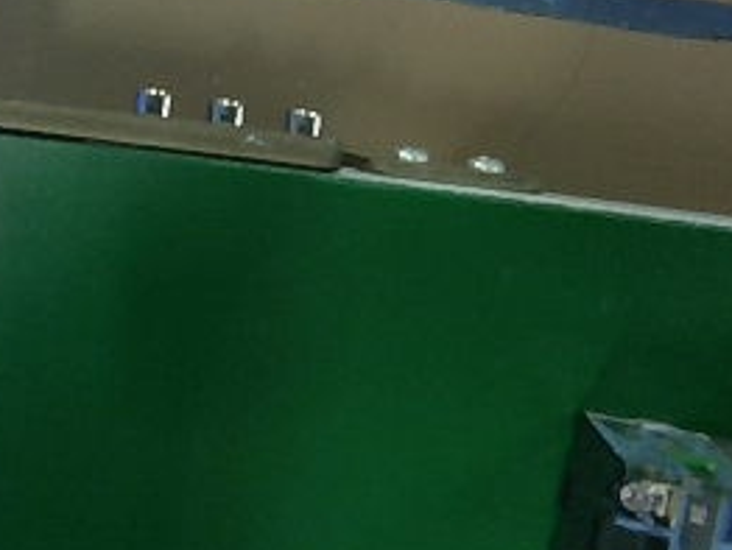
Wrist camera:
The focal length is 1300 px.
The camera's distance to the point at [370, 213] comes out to 9in.
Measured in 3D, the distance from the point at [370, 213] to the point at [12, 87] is 4in.
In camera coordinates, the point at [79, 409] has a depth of 9in.
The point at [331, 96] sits 12in from the camera.
